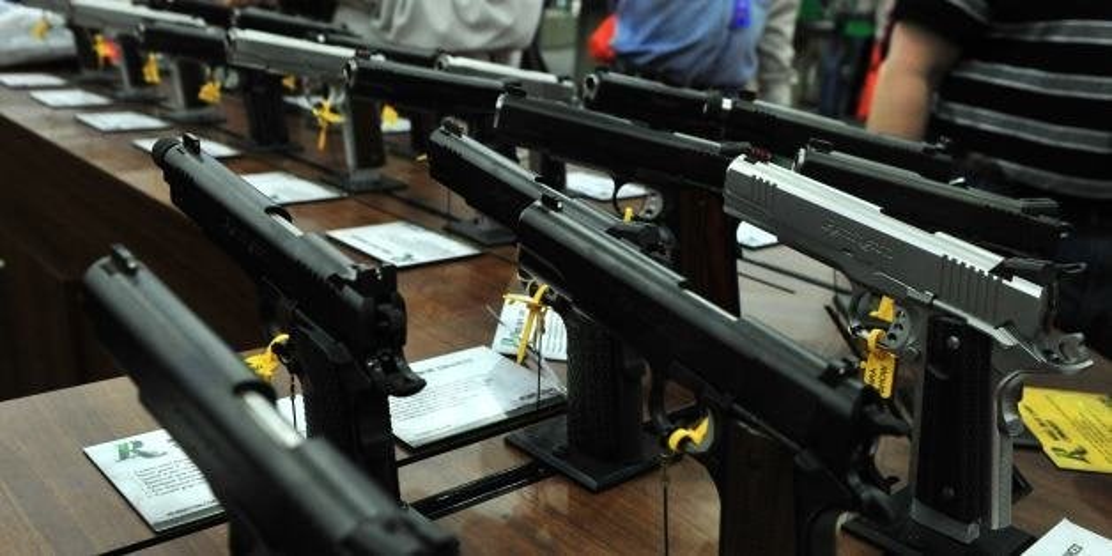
Q1. What distance is the yellow trigger lock at pixel (530,317) from the camera at? Answer in a sentence.
A1. Relative to the camera, the yellow trigger lock at pixel (530,317) sits at a depth of 863 mm.

Q2. Find the depth of the white information card at pixel (165,475). Answer in a sentence.
A2. The camera sees the white information card at pixel (165,475) at a depth of 782 mm.

Q3. What's the camera's distance to the yellow paper flyer at pixel (1072,427)? Answer in a sentence.
A3. The depth of the yellow paper flyer at pixel (1072,427) is 895 mm.

